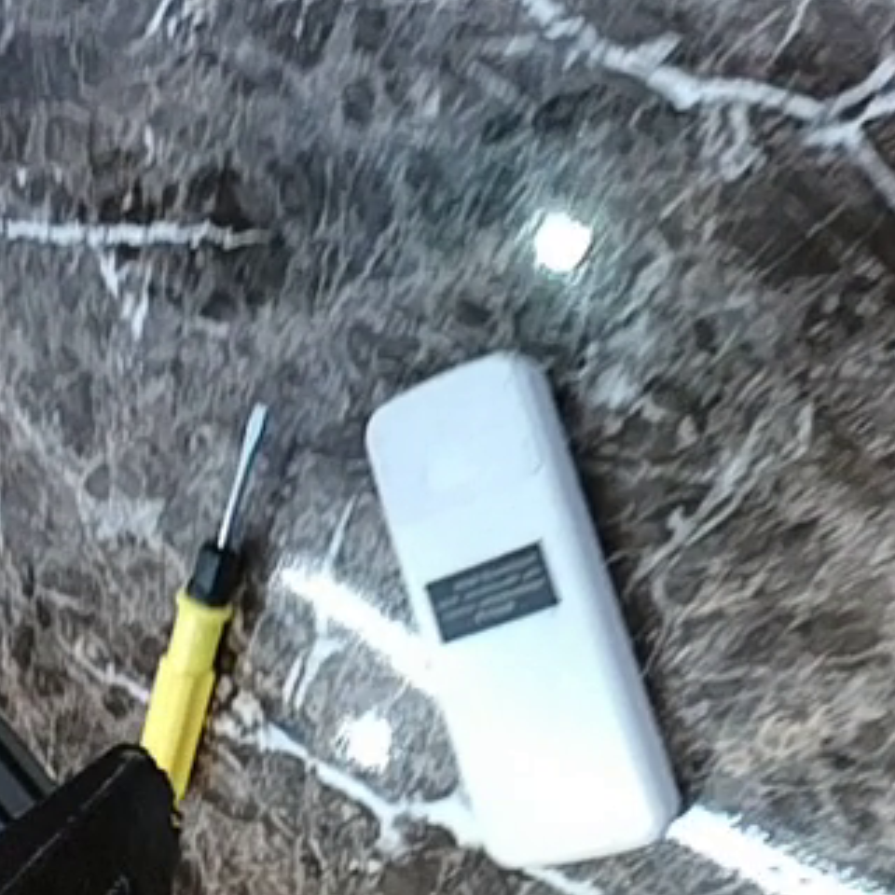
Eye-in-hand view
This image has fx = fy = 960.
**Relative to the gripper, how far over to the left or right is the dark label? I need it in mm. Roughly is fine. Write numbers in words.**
Left by twenty millimetres.

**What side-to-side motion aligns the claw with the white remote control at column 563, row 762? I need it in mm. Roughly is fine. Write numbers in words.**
Left by four millimetres.

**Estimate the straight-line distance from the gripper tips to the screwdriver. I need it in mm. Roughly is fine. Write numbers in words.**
Two hundred thirty-six millimetres.

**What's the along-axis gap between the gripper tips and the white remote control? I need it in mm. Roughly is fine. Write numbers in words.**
Ninety-three millimetres.

